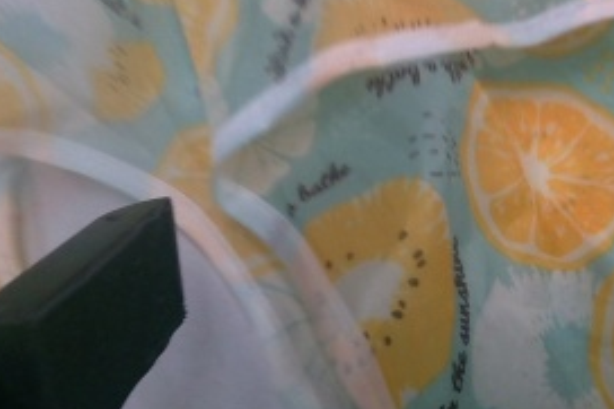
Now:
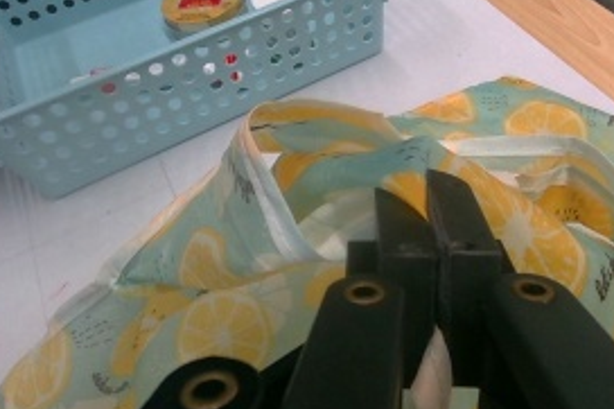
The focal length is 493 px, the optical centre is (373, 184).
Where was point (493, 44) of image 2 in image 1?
out of view
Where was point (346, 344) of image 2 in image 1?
on the gripper
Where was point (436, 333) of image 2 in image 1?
moved
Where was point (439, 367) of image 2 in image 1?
moved
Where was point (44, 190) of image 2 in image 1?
out of view
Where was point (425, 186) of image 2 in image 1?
moved
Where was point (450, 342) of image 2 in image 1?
moved
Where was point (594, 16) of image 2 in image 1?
out of view
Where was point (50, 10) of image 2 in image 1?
out of view
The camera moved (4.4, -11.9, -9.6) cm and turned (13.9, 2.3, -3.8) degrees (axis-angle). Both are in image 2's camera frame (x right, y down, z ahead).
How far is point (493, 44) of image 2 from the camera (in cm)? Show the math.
Same point in image 1: out of view, so can't triangulate
Depth by eye ≈ 39.7 cm
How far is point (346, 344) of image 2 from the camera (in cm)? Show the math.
Same point in image 1: it moves with the camera, so can't triangulate
Depth by eye ≈ 6.1 cm
